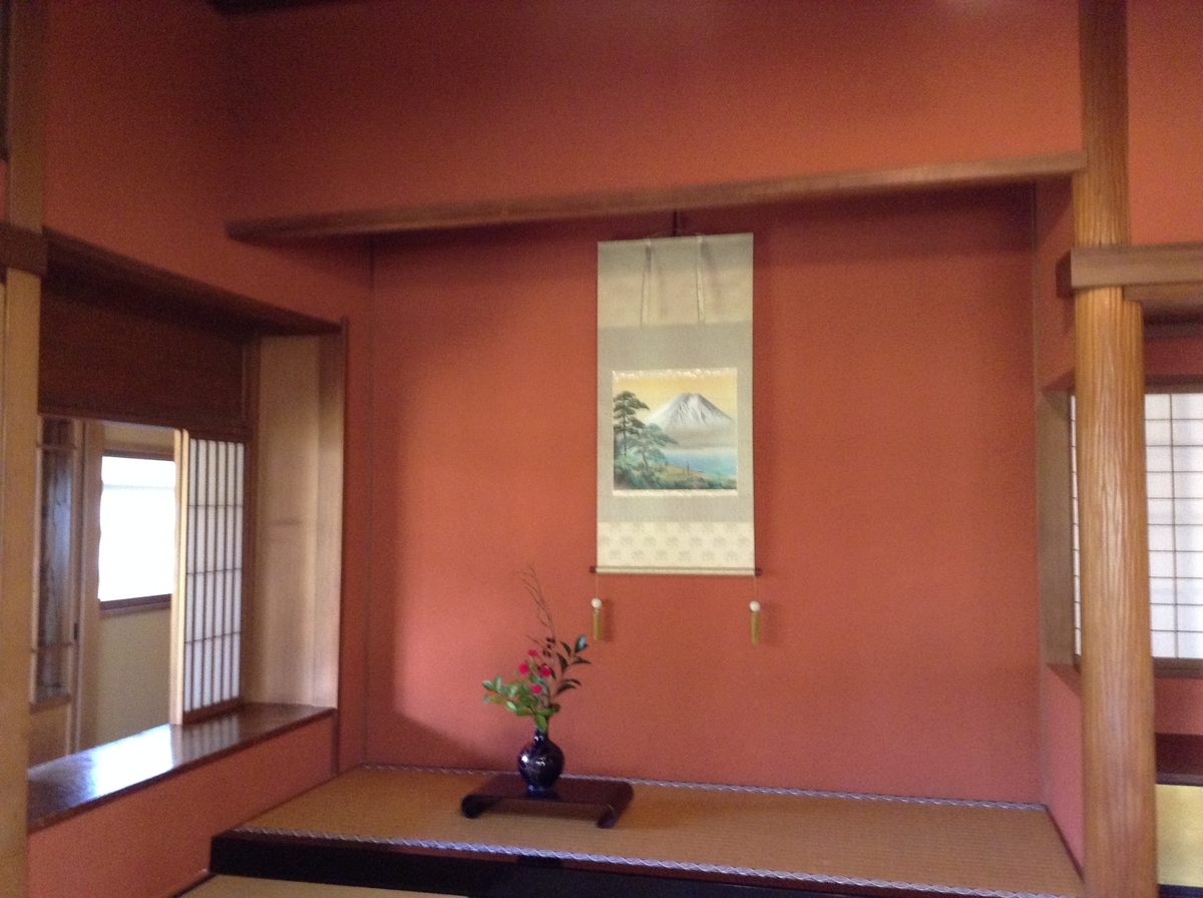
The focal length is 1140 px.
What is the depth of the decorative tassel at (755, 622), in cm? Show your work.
Endpoints: (754, 600), (754, 645)
Physical size ≈ 17.1 cm
Size in the image = 645 - 600 = 45 px
Distance from the camera = focal length × physical size / size in the image = 1140 × 17.1 / 45 = 433.2 cm
